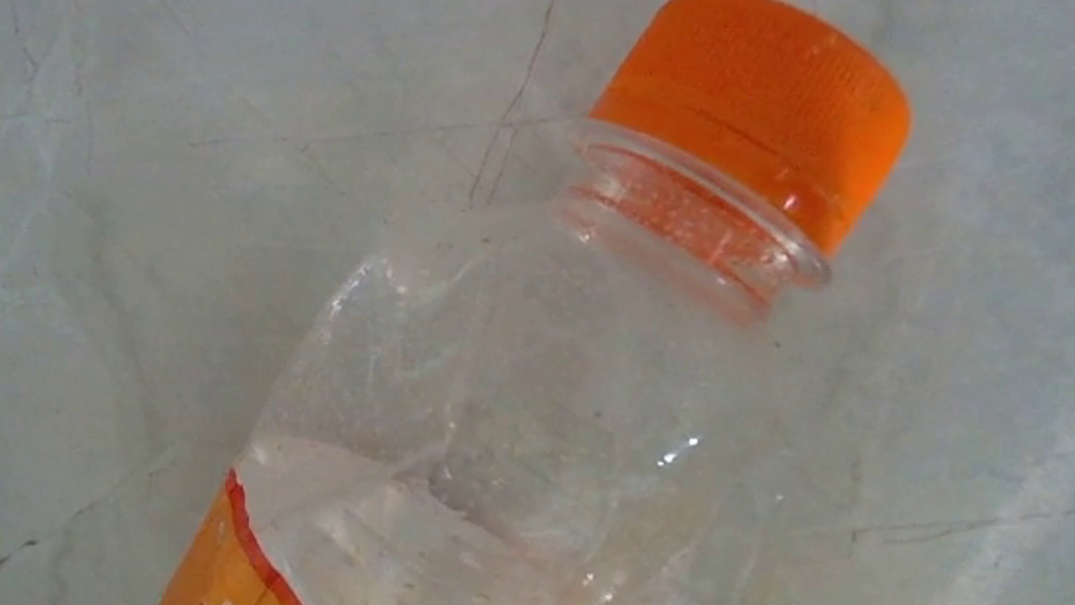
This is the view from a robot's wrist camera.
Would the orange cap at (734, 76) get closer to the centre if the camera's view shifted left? No.
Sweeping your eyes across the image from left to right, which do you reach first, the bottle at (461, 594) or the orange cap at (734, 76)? The bottle.
